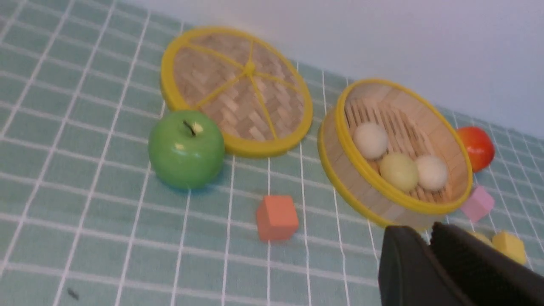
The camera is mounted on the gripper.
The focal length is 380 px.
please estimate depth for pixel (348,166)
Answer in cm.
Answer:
49.8 cm
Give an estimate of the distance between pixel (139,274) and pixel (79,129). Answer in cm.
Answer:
17.9 cm
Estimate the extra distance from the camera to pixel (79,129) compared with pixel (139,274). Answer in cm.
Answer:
6.2 cm
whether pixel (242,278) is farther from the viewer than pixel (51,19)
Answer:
No
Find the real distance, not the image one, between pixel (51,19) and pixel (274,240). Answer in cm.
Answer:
40.0 cm
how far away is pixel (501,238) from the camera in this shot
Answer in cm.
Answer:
55.6 cm
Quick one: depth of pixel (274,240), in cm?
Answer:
44.7 cm
